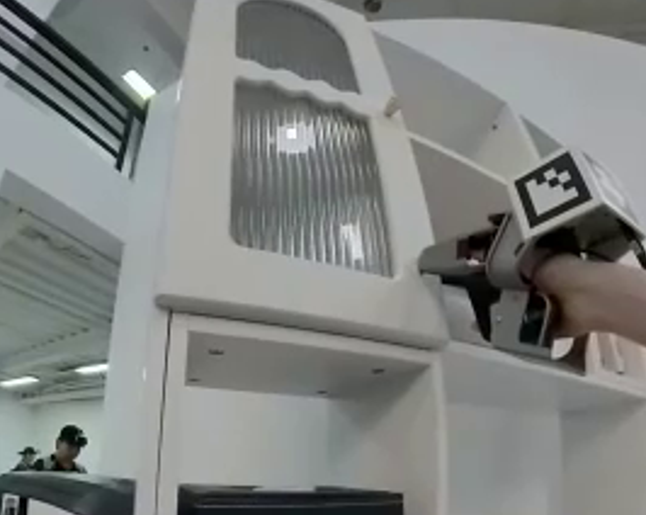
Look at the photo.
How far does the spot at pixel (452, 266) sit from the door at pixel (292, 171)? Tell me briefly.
I'd say 183 mm.
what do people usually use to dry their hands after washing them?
a towel
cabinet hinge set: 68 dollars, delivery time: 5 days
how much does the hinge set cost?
the hinge set costs 68 dollars.
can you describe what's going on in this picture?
a hand is holding a gripper-like device with a black and white square marker on it, next to a white cabinet with a ribbed glass door. below the door there's an open shelf space, and a black railing runs along an upper level on the left. a couple of people are in the background at the lower left.
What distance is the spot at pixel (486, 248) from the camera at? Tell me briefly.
The spot at pixel (486, 248) sits about 340 mm away.
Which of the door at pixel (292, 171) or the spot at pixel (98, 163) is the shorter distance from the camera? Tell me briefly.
Should be the door at pixel (292, 171).
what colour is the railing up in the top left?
black
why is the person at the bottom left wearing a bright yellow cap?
the cap is actually black, not yellow.
